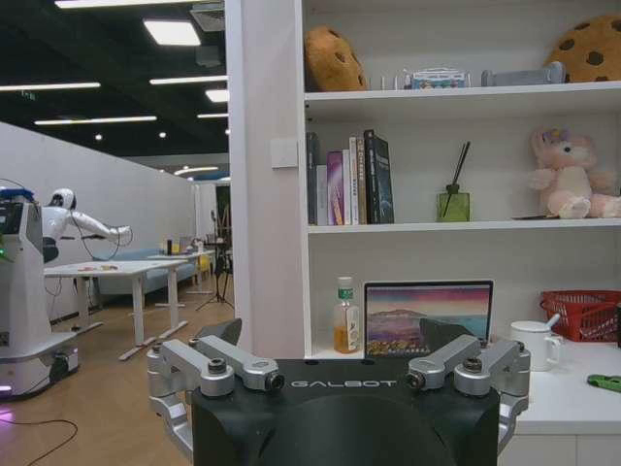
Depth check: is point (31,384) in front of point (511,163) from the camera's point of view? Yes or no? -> No
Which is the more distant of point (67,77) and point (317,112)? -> Point (67,77)
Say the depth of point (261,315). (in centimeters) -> Roughly 126 centimetres
